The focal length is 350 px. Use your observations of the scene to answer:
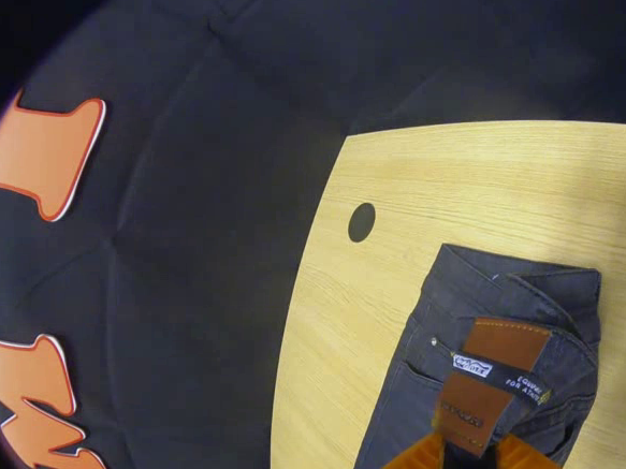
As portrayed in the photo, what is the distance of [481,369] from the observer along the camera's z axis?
109 millimetres

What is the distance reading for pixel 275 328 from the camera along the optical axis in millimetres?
556

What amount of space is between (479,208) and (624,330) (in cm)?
17.9

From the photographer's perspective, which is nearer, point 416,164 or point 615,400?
point 615,400

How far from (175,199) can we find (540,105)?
0.690 metres

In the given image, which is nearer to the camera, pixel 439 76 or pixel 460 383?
pixel 460 383

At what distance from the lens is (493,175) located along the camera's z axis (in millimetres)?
287

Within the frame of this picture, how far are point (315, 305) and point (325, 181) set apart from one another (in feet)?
0.737

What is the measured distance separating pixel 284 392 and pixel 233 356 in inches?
4.36

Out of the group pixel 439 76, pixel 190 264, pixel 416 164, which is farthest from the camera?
pixel 439 76

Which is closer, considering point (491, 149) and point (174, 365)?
point (491, 149)

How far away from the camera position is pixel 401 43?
0.492m

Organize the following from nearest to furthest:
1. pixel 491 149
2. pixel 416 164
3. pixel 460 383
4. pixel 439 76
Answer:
pixel 460 383, pixel 491 149, pixel 416 164, pixel 439 76

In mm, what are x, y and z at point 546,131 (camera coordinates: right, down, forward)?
(195, -117, 249)

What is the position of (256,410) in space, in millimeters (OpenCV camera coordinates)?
(-131, 334, 545)

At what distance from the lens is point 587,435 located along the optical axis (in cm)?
14.0

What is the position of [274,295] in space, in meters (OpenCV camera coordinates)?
(-0.065, 0.106, 0.550)

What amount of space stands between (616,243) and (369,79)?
485mm

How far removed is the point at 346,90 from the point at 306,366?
19.19 inches

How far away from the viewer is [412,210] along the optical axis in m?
0.368

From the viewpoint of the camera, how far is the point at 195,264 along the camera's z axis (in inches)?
18.29

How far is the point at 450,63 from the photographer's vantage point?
0.527 metres

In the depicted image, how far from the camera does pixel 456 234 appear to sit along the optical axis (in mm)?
304
